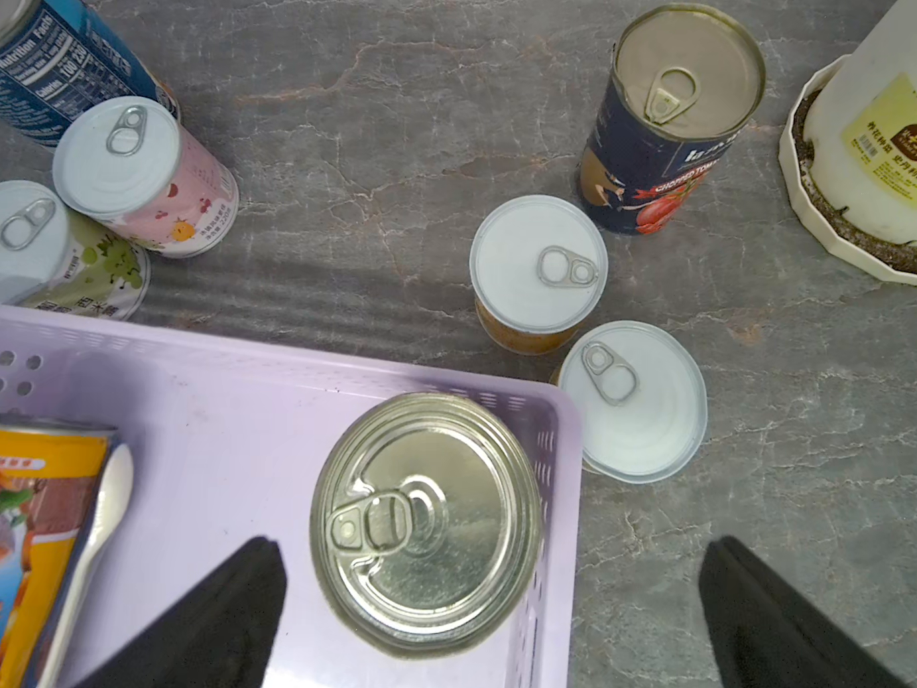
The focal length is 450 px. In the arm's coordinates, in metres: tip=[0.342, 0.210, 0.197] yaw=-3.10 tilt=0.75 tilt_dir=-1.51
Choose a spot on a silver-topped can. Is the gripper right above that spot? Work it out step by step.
Silver-topped can: pixel (424, 501)
Spot straight below the gripper: (492, 521)
Gap right in the picture: about -0.025 m
Gap up in the picture: about 0.006 m
Picture right, in the arm's axes = (cos(yaw), sin(yaw)) = (cos(-3.10), sin(-3.10)) = (-0.999, -0.042)
Picture up, in the arm's axes = (-sin(yaw), cos(yaw)) = (0.042, -0.999)
Move = gap right * picture right + gap up * picture up = -0.025 * (-0.999, -0.042) + 0.006 * (0.042, -0.999) = (0.025, -0.005) m
New position = tip + move = (0.342, 0.210) + (0.025, -0.005) = (0.367, 0.205) m
Length of the move = sqrt(0.025^2 + (-0.005)^2) = 0.025 m
Lined up (within 0.02 m)? 0.025 >= 0.02, so no
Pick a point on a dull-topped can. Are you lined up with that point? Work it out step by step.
Dull-topped can: pixel (136, 175)
Spot straight below the gripper: (492, 521)
Gap right in the picture: about -0.208 m
Gap up in the picture: about 0.166 m
Picture right, in the arm's axes = (cos(yaw), sin(yaw)) = (cos(-3.10), sin(-3.10)) = (-0.999, -0.042)
Picture up, in the arm's axes = (-sin(yaw), cos(yaw)) = (0.042, -0.999)
Move = gap right * picture right + gap up * picture up = -0.208 * (-0.999, -0.042) + 0.166 * (0.042, -0.999) = (0.215, -0.157) m
New position = tip + move = (0.342, 0.210) + (0.215, -0.157) = (0.557, 0.053) m
Length of the move = sqrt(0.215^2 + (-0.157)^2) = 0.266 m
Lined up (within 0.02 m)? 0.266 >= 0.02, so no
